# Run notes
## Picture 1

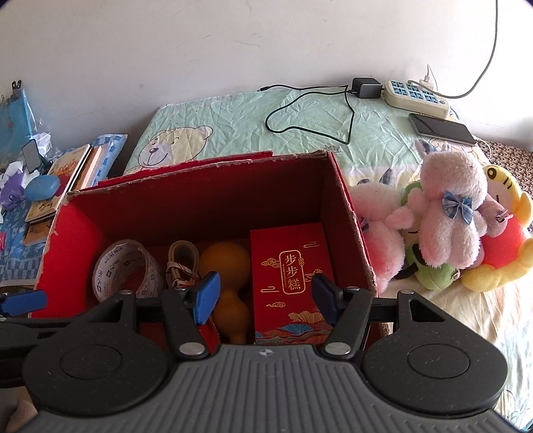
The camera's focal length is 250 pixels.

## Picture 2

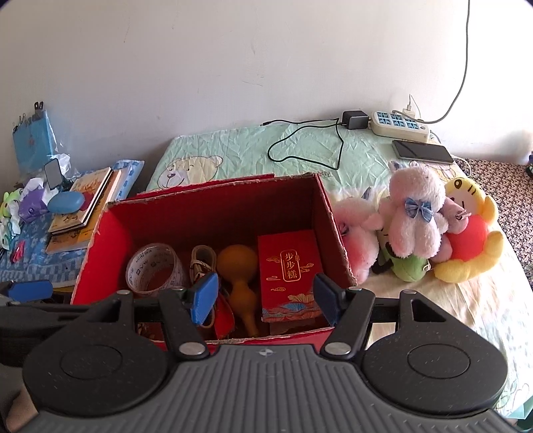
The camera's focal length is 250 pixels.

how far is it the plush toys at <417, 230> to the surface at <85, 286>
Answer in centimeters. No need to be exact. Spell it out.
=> forty-one centimetres
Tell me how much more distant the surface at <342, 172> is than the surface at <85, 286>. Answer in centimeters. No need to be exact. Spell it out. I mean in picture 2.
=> twenty-eight centimetres
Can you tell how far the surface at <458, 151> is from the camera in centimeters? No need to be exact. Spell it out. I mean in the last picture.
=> seventy-four centimetres
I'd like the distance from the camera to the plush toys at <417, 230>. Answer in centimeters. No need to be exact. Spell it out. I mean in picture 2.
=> twenty-seven centimetres
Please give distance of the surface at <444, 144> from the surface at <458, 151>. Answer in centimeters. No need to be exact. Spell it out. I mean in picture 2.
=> nine centimetres
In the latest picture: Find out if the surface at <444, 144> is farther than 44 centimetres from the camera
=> yes
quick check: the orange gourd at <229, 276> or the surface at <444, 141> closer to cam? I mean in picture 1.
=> the orange gourd at <229, 276>
